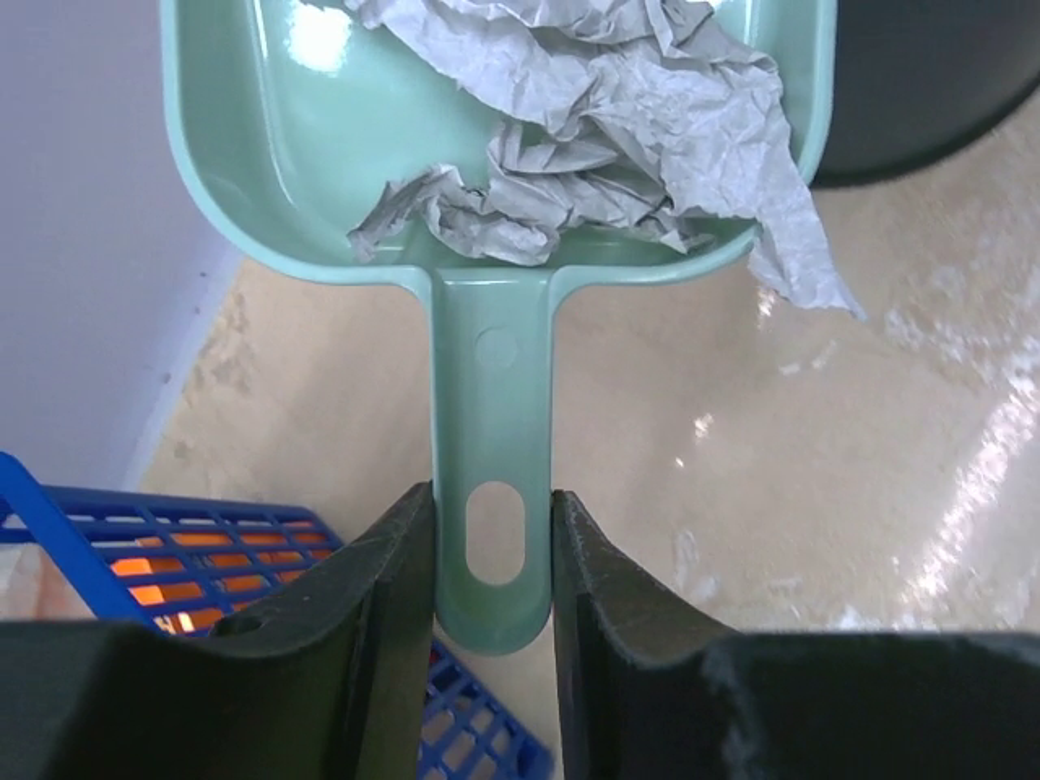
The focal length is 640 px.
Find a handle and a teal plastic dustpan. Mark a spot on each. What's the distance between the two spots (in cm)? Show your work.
Handle: pixel (489, 324), depth ~ 13.5 cm
Teal plastic dustpan: pixel (298, 109), depth ~ 15.3 cm
Difference in the image plane ~ 7.2 cm
Depth difference = 15.3 - 13.5 = 1.8 cm
Straight-line distance = sqrt(difference in the image plane**2 + depth difference**2) = sqrt(7.2**2 + 1.8**2) = 7.4 cm
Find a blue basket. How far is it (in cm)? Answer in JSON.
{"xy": [171, 564], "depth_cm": 27.5}
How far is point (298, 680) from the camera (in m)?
0.053
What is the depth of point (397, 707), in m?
0.092
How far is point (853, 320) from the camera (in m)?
0.338
